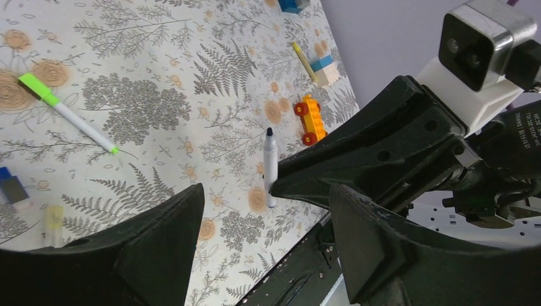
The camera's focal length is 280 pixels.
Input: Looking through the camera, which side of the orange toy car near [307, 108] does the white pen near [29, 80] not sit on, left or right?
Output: right
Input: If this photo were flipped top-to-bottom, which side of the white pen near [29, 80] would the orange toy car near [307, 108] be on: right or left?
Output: right
